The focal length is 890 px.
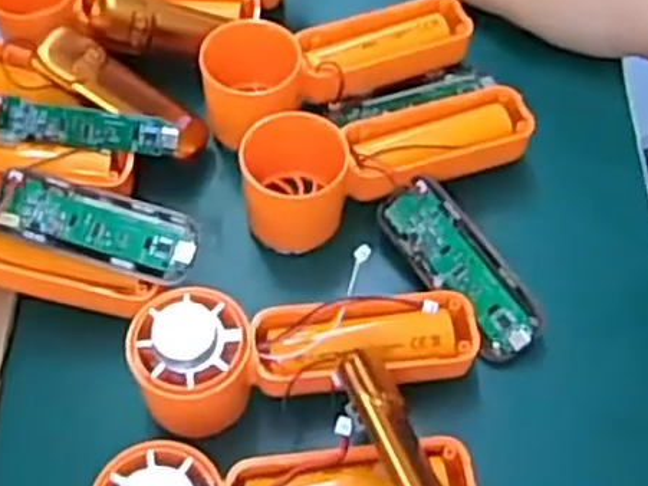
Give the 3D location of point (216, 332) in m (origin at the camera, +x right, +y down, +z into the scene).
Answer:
(-0.039, 0.032, 0.324)

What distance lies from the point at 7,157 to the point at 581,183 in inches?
10.13

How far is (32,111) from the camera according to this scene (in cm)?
38.6

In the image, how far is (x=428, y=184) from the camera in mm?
376

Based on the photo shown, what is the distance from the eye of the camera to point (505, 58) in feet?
1.42

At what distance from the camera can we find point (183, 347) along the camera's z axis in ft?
1.04

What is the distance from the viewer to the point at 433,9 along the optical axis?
429 millimetres

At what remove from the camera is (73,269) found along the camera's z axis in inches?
13.98

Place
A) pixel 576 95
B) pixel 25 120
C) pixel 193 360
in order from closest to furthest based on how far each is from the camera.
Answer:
pixel 193 360, pixel 25 120, pixel 576 95

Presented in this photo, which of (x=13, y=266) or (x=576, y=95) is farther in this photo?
(x=576, y=95)

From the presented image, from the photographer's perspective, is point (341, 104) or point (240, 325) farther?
point (341, 104)

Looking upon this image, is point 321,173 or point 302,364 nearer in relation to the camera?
point 302,364

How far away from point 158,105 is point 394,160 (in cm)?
11.8

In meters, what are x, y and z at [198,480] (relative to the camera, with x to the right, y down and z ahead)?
(-0.042, 0.079, 0.298)

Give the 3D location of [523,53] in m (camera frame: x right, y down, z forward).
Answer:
(0.098, -0.092, 0.435)

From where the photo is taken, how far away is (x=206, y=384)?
0.31 metres

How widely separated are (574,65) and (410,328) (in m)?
0.17

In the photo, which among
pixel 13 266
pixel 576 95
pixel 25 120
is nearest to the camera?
pixel 13 266

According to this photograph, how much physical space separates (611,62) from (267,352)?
8.98 inches

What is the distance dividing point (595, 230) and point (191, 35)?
8.28 inches

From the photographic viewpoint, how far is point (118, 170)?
391mm

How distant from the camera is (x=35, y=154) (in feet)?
1.28

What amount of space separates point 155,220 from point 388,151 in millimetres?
102
